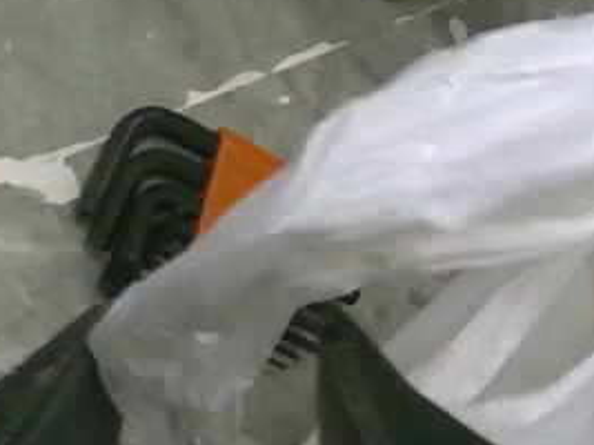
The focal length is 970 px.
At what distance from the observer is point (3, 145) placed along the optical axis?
21.9cm

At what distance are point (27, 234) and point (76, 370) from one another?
113mm

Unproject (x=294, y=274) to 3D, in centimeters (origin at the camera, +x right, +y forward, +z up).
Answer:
(0.0, 12.1, -0.6)

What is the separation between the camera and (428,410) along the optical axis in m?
0.10

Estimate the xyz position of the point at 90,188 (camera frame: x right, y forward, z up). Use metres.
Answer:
(-0.048, 0.222, 0.008)

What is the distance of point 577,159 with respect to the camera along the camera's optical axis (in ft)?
0.40

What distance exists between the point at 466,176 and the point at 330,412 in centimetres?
3.4

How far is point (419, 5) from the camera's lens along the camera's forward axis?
27.3cm

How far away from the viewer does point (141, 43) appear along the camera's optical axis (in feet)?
0.77

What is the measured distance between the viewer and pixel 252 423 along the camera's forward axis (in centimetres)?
24.6

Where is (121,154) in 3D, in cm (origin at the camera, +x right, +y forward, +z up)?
(-4.1, 22.4, 1.6)

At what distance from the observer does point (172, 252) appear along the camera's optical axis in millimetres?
229

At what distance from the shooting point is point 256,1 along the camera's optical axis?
0.819 ft

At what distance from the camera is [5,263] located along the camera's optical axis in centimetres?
21.9

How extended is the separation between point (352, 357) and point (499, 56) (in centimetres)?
4.3
